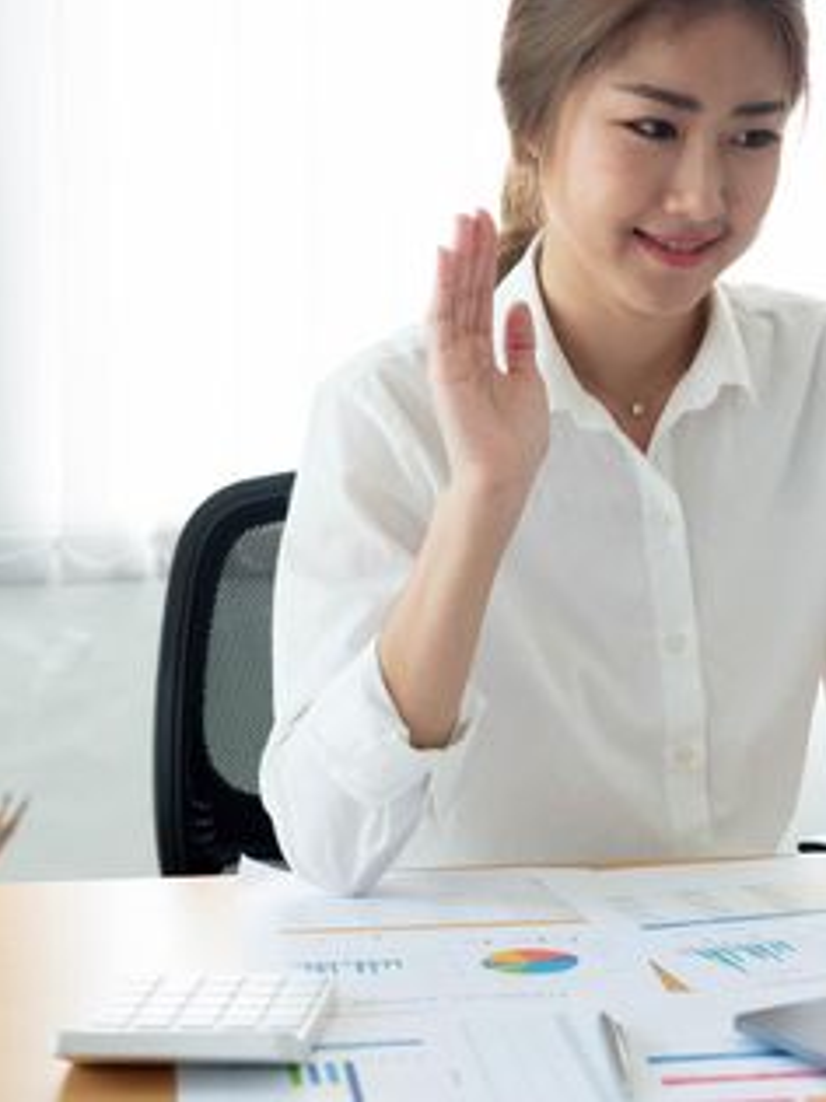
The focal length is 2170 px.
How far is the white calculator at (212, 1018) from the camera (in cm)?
106.3
